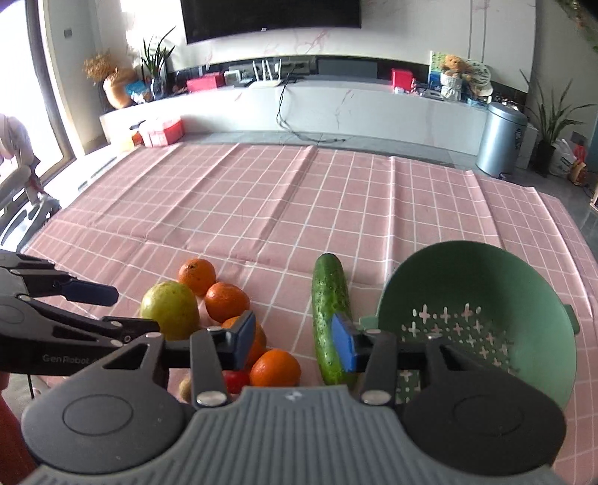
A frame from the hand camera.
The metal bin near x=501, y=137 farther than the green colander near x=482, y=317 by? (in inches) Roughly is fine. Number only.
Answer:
33
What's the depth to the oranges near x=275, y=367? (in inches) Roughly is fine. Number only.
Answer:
8
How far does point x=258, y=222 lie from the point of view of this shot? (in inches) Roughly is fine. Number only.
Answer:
16
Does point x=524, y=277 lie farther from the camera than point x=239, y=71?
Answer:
No.
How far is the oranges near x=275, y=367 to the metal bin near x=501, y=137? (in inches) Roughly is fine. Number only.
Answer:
62
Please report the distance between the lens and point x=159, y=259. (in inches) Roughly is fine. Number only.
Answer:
14
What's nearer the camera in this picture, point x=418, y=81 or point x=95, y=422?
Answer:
point x=95, y=422
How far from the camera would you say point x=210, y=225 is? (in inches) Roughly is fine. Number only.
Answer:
16
